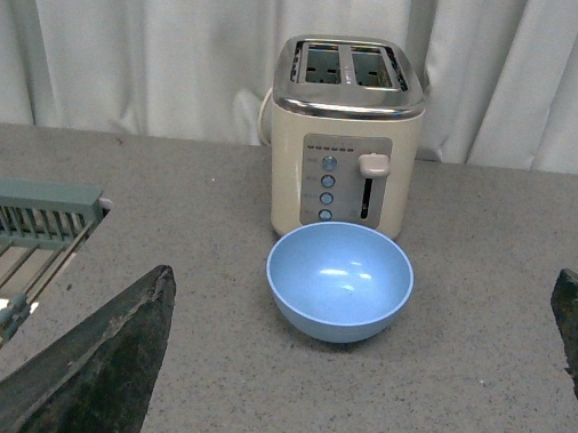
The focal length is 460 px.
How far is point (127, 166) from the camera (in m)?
0.668
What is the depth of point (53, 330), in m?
0.411
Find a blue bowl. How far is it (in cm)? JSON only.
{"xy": [342, 280], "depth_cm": 47.6}
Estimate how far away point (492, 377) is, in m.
0.392
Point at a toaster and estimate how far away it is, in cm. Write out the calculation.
Position in the image: (346, 106)
Edges: (272, 133), (418, 138)
Apparent size = √((418 − 272)² + (138 − 133)²) = 146 px
Real size ≈ 14.3 cm
Depth = focal length × real size ÷ apparent size = 460 × 14.3 ÷ 146 = 45.1 cm
